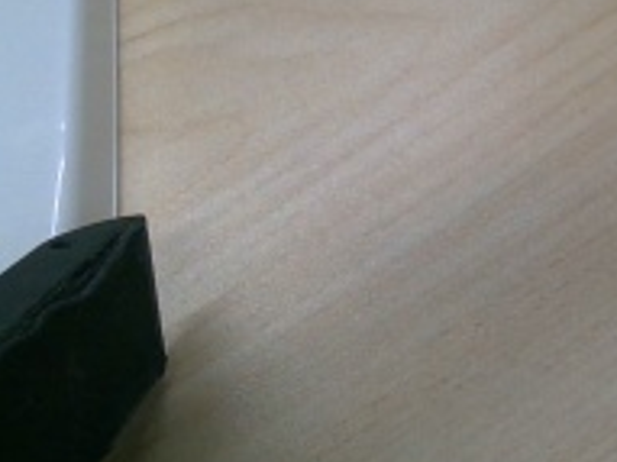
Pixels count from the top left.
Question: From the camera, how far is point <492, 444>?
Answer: Roughly 9.6 centimetres.

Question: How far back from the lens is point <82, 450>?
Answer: 7.7 centimetres or so.

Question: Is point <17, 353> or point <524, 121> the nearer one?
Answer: I'd say point <17, 353>.

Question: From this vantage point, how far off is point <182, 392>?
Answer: About 10.7 centimetres.

